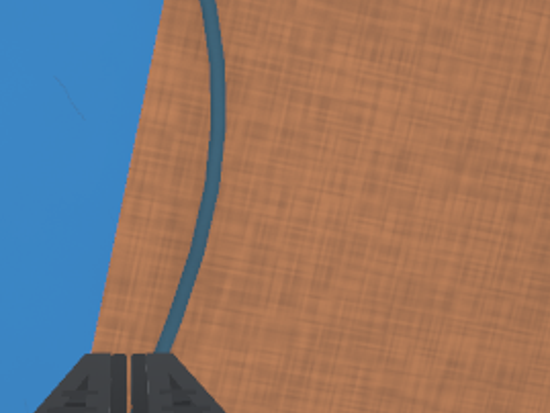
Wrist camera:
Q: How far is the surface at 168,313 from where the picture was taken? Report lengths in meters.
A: 0.231 meters
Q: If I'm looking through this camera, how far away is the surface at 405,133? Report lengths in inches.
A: 9.6 inches
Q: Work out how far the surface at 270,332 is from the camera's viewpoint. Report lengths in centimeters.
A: 24.2 centimeters
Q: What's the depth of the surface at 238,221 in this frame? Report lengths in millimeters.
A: 236 millimeters
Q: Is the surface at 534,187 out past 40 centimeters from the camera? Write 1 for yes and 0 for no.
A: 0
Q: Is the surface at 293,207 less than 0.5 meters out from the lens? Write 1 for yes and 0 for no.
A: 1
